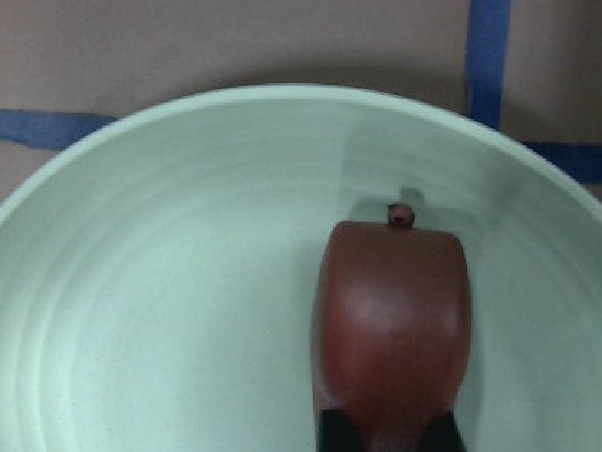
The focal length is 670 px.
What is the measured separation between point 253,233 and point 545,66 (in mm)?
84

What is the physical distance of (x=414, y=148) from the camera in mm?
153

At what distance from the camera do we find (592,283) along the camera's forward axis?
156 millimetres

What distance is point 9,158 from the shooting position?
186 mm

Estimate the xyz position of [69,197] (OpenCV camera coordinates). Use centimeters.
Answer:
(-5.5, -0.7, 16.3)

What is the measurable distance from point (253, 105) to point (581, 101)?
8.1 cm

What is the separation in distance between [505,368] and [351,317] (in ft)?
0.198

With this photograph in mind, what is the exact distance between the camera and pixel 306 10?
0.164m

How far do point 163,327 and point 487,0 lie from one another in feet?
0.395

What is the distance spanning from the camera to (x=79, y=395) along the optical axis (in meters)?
0.195

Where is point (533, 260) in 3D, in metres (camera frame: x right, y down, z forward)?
(0.057, 0.009, 0.162)

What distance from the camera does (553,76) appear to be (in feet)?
0.525

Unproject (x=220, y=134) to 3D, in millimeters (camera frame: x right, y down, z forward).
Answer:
(-19, -21, 156)

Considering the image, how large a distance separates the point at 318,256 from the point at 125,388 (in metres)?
0.069

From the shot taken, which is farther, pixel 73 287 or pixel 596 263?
pixel 73 287

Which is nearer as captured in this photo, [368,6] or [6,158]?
[368,6]

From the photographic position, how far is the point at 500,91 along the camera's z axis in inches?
6.40

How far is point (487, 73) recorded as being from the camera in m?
0.162

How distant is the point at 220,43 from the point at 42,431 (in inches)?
4.78

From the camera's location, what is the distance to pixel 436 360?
0.454ft

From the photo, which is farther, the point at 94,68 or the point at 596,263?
the point at 94,68
